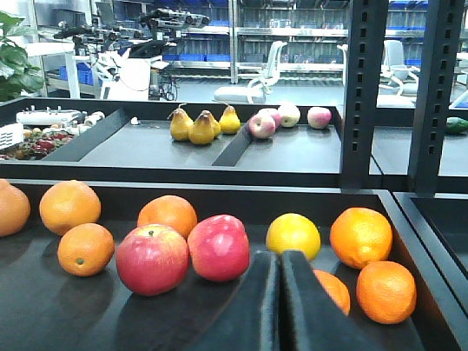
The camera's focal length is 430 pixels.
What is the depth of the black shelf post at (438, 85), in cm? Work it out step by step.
True size ≈ 5.2 cm
Edges: (420, 83), (450, 87)
Size in pixels = √((450 − 420)² + (87 − 83)²) = 30 px
Distance from the camera = focal length × true size ÷ size in pixels = 430 × 5.2 ÷ 30 = 74.5 cm
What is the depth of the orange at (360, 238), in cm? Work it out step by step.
True size ≈ 9.3 cm
Edges: (330, 238), (392, 238)
Size in pixels = 392 − 330 = 62 px
Distance from the camera = focal length × true size ÷ size in pixels = 430 × 9.3 ÷ 62 = 64.5 cm
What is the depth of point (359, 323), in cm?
55.1
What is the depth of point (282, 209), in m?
0.807
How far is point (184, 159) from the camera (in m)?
1.172
